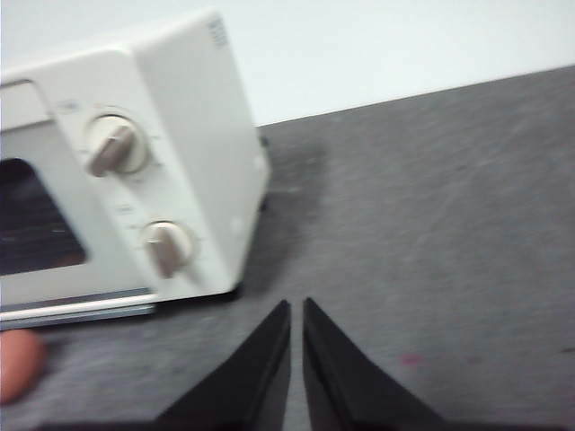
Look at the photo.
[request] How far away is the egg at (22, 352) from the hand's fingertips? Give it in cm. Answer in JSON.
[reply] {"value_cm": 27.5}
